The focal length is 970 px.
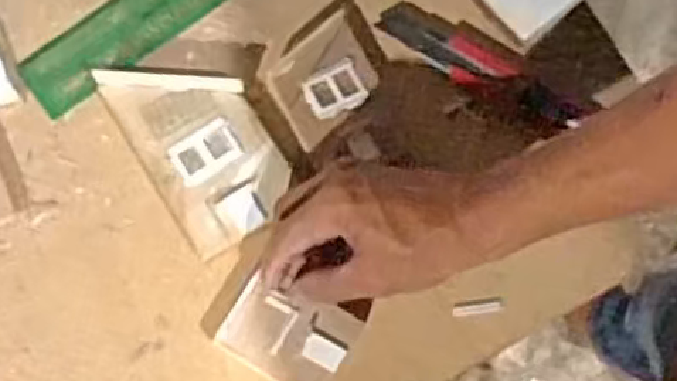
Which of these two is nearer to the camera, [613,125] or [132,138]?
[613,125]

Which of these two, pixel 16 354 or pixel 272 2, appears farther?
pixel 272 2

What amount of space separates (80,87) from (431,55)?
0.758 ft

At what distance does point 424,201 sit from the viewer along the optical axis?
514mm

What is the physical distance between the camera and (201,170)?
602mm

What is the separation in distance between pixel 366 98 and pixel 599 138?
0.639 ft

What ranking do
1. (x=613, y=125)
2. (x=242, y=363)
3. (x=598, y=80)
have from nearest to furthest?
(x=613, y=125) < (x=242, y=363) < (x=598, y=80)

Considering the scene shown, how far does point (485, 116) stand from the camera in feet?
2.048

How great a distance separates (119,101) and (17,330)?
159 mm

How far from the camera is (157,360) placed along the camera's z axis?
1.923 feet

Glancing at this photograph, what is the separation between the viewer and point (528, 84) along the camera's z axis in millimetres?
632

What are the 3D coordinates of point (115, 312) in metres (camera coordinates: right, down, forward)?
(-0.139, 0.076, 0.596)

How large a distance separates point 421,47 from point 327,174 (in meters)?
0.148

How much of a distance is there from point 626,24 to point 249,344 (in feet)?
3.782

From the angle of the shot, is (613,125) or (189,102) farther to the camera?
(189,102)

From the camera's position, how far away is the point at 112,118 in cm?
62.2

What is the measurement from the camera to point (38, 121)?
628mm

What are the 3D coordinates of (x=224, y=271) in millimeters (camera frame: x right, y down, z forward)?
(-71, 50, 597)

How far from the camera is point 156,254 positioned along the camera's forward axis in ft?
1.983

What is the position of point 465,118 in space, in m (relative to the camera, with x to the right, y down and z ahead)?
(0.080, -0.046, 0.624)

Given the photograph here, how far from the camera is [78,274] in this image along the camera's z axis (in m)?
0.602

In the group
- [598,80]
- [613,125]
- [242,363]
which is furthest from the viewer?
[598,80]

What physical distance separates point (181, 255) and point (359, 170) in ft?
0.457
